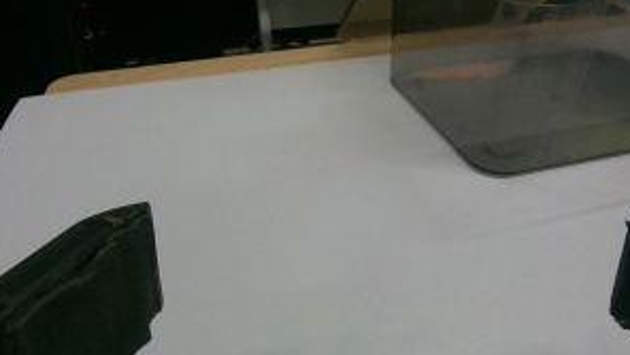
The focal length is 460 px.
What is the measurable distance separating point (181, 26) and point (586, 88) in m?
1.587

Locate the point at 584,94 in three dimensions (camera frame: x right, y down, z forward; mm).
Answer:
(146, -45, 244)

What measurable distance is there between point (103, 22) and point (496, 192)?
5.484ft

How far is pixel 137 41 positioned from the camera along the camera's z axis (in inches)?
67.35

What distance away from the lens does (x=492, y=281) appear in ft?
0.660

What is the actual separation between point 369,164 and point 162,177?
0.125 metres

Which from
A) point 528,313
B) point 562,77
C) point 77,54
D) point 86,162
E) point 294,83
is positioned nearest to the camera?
point 528,313

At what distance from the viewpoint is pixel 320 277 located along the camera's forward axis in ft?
0.683

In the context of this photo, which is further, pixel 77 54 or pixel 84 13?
pixel 84 13

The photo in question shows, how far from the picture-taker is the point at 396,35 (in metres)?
0.348

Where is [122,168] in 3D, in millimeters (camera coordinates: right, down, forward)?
(-118, -5, 290)

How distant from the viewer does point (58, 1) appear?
1240 millimetres

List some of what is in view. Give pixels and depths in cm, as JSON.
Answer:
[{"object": "bin", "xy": [550, 100], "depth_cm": 24.0}]

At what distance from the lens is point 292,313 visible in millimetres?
192

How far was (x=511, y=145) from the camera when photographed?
0.254m

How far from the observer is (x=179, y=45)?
1.678m

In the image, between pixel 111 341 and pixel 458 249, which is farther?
pixel 458 249

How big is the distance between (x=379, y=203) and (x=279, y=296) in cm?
8.2
